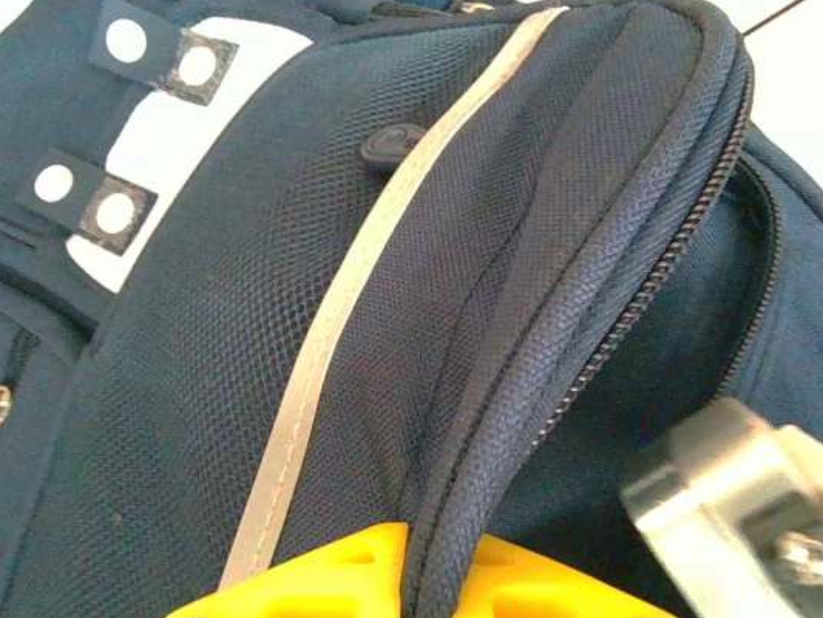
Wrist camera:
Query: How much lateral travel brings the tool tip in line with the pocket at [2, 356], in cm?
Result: left 14 cm
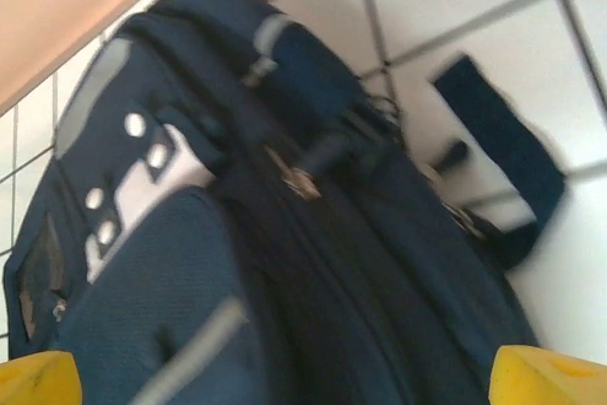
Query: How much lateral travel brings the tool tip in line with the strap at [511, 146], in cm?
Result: right 12 cm
